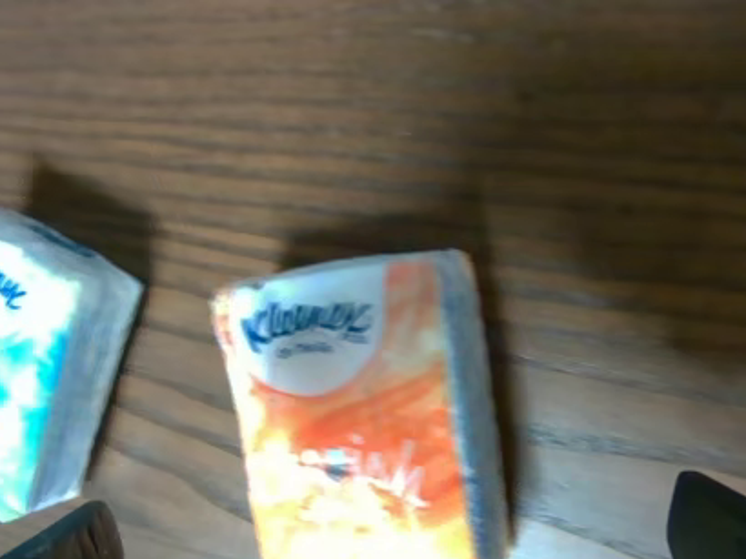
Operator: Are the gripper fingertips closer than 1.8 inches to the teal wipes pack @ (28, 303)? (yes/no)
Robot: No.
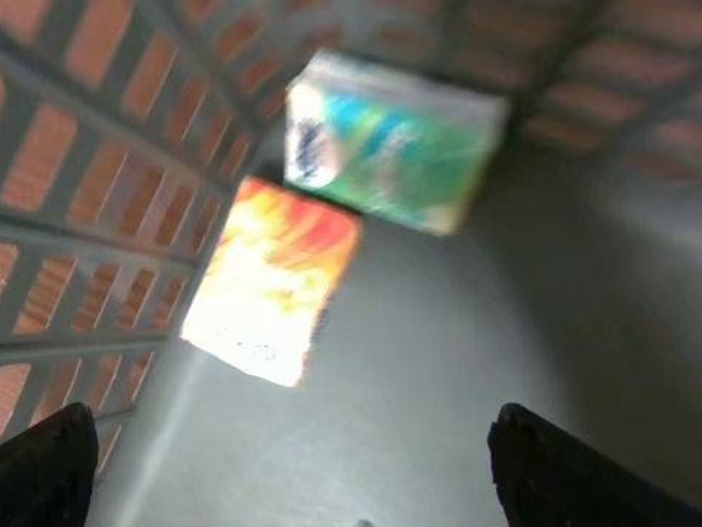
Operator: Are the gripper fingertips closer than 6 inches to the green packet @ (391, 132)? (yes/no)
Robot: Yes.
